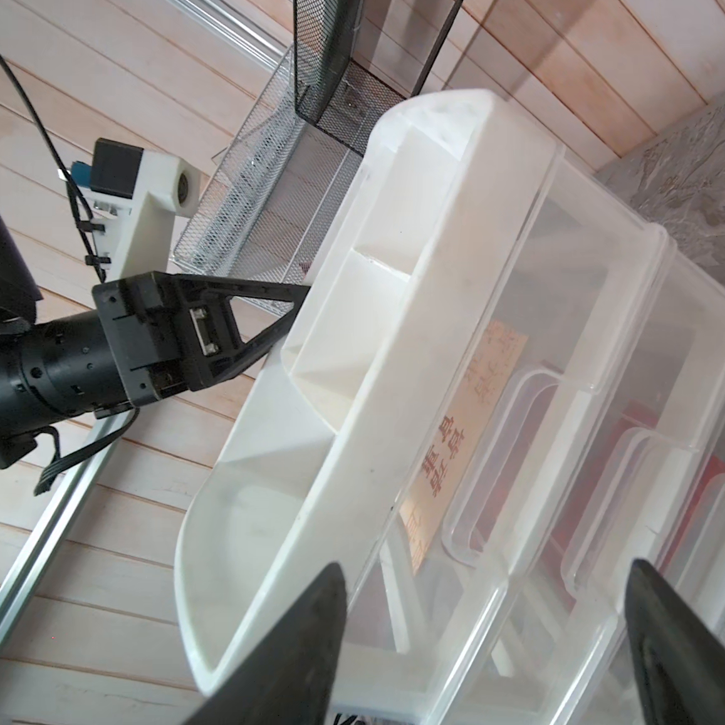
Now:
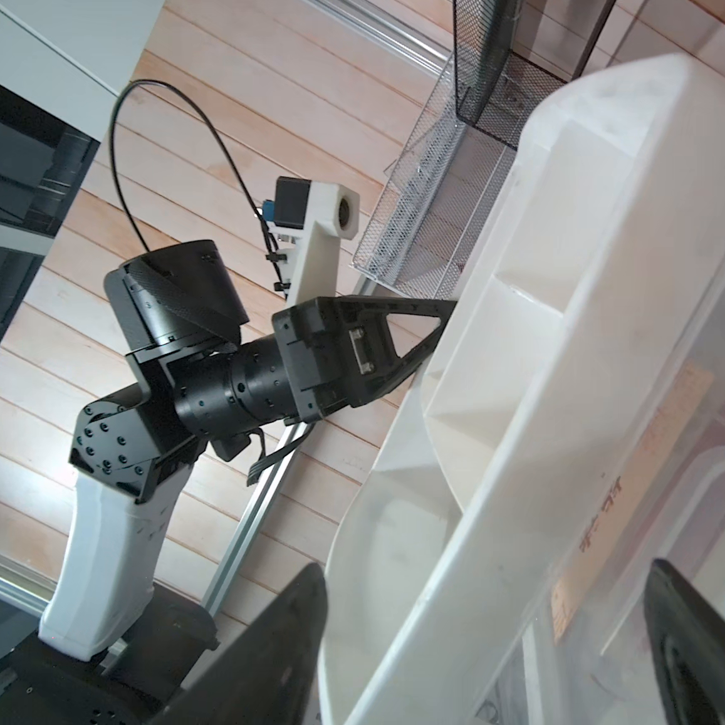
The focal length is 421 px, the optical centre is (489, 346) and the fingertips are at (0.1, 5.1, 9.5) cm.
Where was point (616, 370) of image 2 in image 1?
[460, 307]
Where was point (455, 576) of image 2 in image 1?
[333, 485]
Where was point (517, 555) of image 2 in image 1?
[384, 458]
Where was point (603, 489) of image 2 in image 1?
[441, 421]
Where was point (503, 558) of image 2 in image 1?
[373, 462]
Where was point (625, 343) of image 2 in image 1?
[458, 286]
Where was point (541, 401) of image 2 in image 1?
[399, 336]
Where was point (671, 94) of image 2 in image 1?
[482, 115]
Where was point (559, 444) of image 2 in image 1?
[412, 366]
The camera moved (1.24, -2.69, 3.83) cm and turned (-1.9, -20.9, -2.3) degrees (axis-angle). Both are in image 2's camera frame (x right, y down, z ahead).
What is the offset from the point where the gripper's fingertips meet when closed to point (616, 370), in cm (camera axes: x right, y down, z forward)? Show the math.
In image 1: (460, 307)
Lens distortion: small, but non-square pixels can throw off triangulation
Depth ≈ 11.0 cm
Right of the camera = (x - centre x) * depth / focal length = (616 - 489) * 11.0 / 421 = 3.3 cm
Down from the camera = (y - centre y) * depth / focal length = (370 - 346) * 11.0 / 421 = 0.6 cm
From the fingertips = (right, down, depth) - fingertips = (3.3, 0.6, 11.0) - (0.1, 5.1, 9.5) = (3.2, -4.5, 1.5) cm
Would closing now pinch that exact spot? no
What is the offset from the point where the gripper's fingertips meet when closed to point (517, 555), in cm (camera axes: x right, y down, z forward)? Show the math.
In image 1: (384, 458)
Lens distortion: small
With the camera's turn undone = (384, 458) rotated by (1.9, 20.9, 2.3) degrees = (536, 439)
Shift in y = 439 - 555 = -116 px
Pixels from centre = 439 - 346 = 93 px
Depth = (focal length * move down - pixels from centre * move ahead) / shift = (421 * (-2.69) - 93 * 3.83) / (-116) = (-1132.49 - 356.19) / (-116) = -1488.68 / (-116) = 12.8 cm
Right of the camera ≈ 0.9 cm
Down from the camera ≈ 5.9 cm
From the fingertips = (right, down, depth) - fingertips = (0.9, 5.9, 12.8) - (0.1, 5.1, 9.5) = (0.8, 0.8, 3.3) cm
Would closing now pinch that exact spot? no
